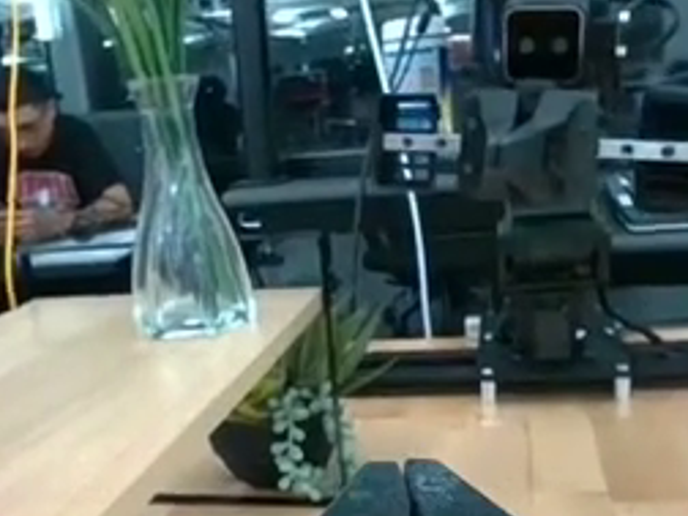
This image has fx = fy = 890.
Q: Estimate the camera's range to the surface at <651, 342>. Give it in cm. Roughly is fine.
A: 77 cm.
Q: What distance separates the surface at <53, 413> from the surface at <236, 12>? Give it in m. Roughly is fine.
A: 0.93 m.
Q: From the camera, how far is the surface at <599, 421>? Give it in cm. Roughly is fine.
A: 68 cm.
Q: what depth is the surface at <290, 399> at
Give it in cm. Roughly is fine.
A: 57 cm.
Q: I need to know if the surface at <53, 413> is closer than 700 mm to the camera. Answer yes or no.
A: Yes.
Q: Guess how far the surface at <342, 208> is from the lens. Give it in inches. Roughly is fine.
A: 46 in.
